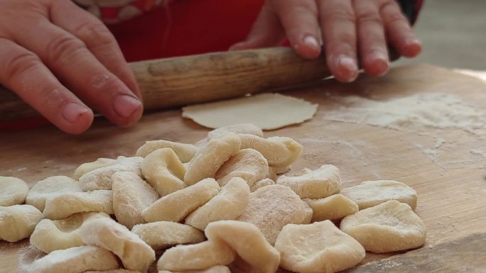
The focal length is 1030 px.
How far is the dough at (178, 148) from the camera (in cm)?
52.9
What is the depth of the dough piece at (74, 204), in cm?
48.2
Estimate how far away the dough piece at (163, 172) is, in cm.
49.9
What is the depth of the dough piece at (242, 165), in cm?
49.9
